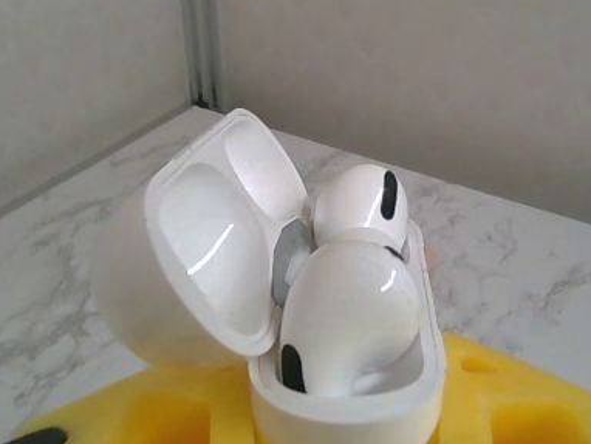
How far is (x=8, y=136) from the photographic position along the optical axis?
2.126ft

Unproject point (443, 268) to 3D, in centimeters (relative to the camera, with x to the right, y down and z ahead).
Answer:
(13.9, 4.3, 56.0)

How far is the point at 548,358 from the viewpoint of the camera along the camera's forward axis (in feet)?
1.548

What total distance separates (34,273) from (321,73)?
419mm

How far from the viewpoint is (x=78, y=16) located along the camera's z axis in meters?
0.667

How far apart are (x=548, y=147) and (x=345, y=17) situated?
286 mm

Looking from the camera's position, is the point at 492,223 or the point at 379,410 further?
the point at 492,223

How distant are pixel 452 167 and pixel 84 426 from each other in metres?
0.720

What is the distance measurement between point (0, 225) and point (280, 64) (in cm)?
39.3

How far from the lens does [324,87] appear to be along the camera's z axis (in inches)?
30.98

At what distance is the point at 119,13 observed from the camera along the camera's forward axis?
2.353ft

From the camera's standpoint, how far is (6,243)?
594 mm

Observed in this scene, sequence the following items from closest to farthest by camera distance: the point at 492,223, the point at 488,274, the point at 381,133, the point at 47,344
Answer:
1. the point at 47,344
2. the point at 488,274
3. the point at 492,223
4. the point at 381,133

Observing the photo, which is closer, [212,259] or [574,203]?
[212,259]

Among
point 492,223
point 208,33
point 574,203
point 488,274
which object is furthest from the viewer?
point 208,33

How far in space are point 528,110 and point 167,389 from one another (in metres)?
0.665

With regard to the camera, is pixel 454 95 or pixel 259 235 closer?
pixel 259 235

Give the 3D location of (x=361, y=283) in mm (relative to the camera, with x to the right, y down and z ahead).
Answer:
(7, 6, 61)

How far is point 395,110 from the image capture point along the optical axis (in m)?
0.748

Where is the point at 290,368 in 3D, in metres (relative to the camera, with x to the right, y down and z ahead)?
(0.000, 0.015, 0.062)

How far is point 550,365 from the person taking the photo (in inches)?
18.35

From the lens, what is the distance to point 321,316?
61 millimetres

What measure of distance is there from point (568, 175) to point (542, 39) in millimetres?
162
